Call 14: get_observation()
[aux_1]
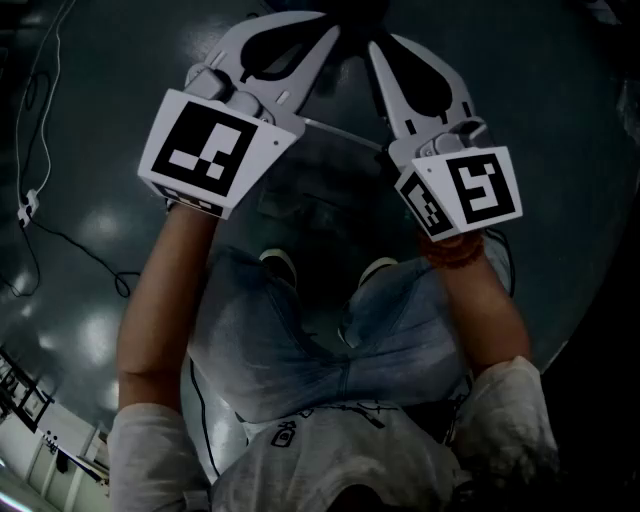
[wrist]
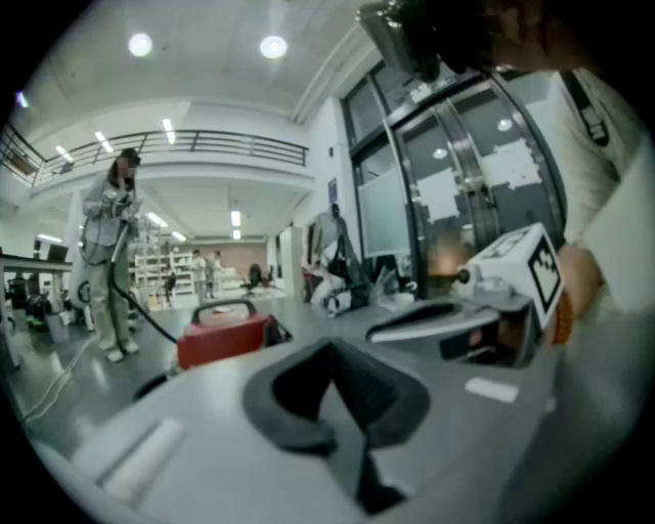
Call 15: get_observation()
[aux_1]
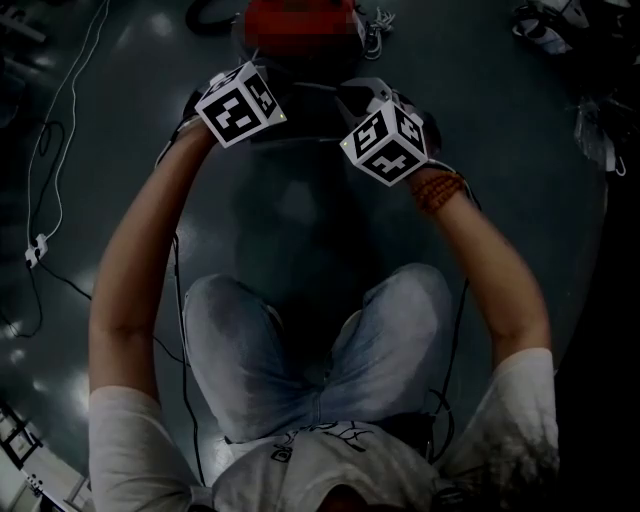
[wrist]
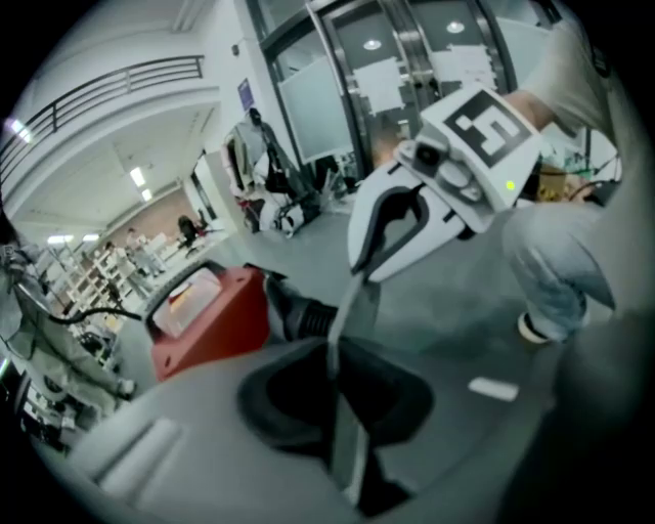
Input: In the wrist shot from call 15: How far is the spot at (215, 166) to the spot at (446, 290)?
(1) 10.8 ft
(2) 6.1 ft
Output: (1) 10.8 ft
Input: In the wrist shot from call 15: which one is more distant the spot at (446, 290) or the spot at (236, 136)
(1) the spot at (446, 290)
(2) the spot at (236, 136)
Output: (2) the spot at (236, 136)
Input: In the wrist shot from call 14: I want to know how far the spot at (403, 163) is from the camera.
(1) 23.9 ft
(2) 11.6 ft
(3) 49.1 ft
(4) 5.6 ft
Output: (4) 5.6 ft
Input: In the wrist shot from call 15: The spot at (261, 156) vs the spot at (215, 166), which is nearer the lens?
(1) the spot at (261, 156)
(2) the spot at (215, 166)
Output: (1) the spot at (261, 156)
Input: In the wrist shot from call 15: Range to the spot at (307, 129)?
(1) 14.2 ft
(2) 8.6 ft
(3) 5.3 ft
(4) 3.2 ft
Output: (3) 5.3 ft
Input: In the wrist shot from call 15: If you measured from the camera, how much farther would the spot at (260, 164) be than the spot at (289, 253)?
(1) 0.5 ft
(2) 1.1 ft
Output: (2) 1.1 ft
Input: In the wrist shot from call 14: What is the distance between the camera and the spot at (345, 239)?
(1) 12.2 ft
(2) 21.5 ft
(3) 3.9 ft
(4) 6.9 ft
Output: (4) 6.9 ft
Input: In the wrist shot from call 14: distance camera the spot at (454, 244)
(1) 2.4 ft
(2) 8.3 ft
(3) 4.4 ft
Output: (3) 4.4 ft
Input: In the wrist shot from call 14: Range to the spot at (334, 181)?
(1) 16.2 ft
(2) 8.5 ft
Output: (2) 8.5 ft
